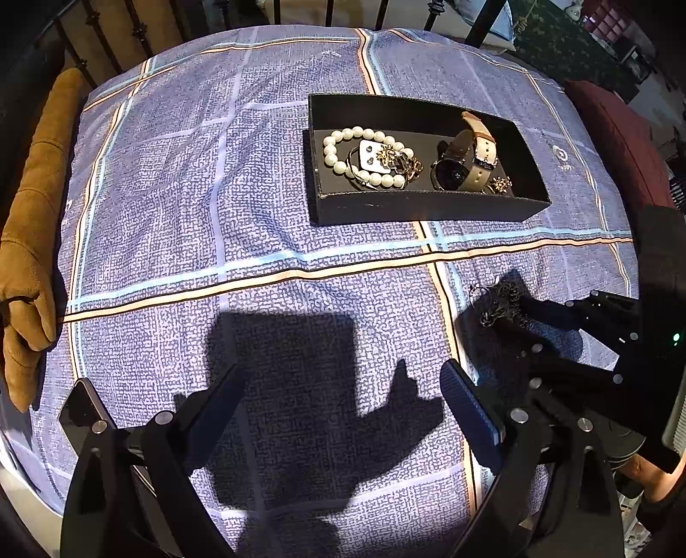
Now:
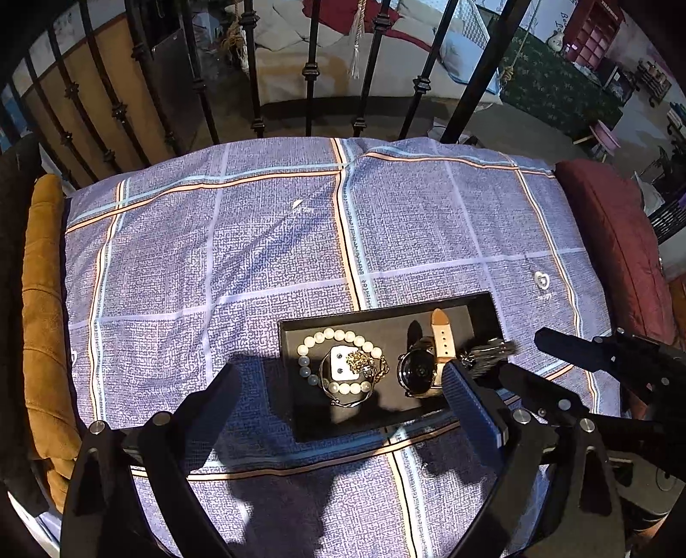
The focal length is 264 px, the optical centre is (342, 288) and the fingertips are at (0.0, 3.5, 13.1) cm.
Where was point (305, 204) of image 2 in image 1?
[333, 49]
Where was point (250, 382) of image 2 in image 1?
[268, 170]
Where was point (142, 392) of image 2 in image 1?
[136, 202]
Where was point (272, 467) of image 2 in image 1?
[299, 267]
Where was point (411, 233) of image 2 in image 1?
[432, 84]
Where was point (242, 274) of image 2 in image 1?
[270, 88]
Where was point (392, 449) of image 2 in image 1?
[432, 259]
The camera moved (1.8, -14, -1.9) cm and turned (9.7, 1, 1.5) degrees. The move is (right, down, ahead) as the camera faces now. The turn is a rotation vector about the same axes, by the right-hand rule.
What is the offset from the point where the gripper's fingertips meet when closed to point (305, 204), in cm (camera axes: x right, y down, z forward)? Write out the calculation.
In image 1: (333, 49)
Lens distortion: too large to triangulate
Estimated depth ≈ 26.3 cm
Right of the camera ≈ -3.9 cm
Down from the camera ≈ -8.8 cm
From the fingertips = (right, down, depth) - fingertips = (-3.9, -8.8, 26.3) - (0.0, 3.5, 13.1) = (-3.9, -12.3, 13.2) cm
Between the fingers? no
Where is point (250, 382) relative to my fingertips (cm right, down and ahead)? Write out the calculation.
In image 1: (268, 170)
Lens distortion: too large to triangulate
Estimated depth ≈ 21.3 cm
Right of the camera ≈ -8.1 cm
Down from the camera ≈ 8.3 cm
From the fingertips = (right, down, depth) - fingertips = (-8.1, 8.3, 21.3) - (0.0, 3.5, 13.1) = (-8.1, 4.8, 8.2) cm
Between the fingers? no
